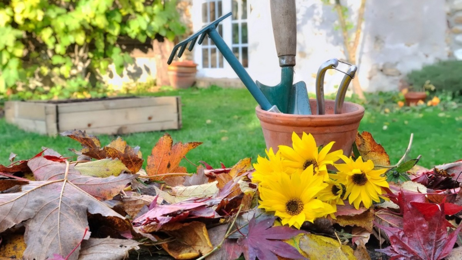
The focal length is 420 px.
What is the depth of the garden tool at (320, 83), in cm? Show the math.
Edges: (332, 58), (317, 114)
Actual size across the line of sight ~ 10.2 cm
Size in the image = sqrt((332 - 317)**2 + (114 - 58)**2) = 58 px
Distance from the camera = focal length * actual size / size in the image = 420 * 10.2 / 58 = 73.9 cm
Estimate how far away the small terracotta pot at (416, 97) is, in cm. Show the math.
Edges: (404, 99), (426, 96)
Actual size across the line of sight ~ 24.5 cm
Size in the image = sqrt((426 - 404)**2 + (99 - 96)**2) = 22 px
Distance from the camera = focal length * actual size / size in the image = 420 * 24.5 / 22 = 467.7 cm
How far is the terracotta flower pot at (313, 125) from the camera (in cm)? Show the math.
Edges: (255, 109), (363, 115)
Actual size across the line of sight ~ 17.4 cm
Size in the image = sqrt((363 - 255)**2 + (115 - 109)**2) = 108 px
Distance from the camera = focal length * actual size / size in the image = 420 * 17.4 / 108 = 67.7 cm
